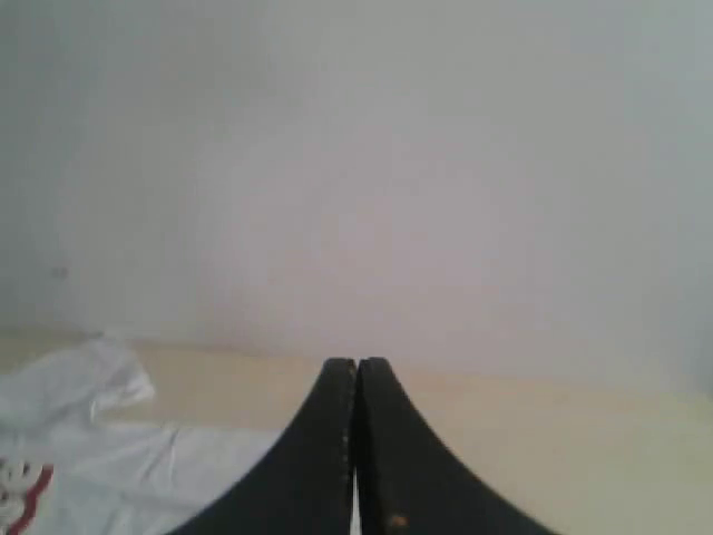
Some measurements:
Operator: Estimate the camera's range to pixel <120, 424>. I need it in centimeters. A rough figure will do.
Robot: 68 centimeters
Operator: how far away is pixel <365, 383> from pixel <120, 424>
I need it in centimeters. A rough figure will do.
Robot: 67 centimeters
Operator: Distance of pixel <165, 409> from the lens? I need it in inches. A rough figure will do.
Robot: 27 inches
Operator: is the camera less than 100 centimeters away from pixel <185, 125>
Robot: yes
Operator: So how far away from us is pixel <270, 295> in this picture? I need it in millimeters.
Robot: 726 millimeters
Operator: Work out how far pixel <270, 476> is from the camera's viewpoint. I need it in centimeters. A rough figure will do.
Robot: 7 centimeters
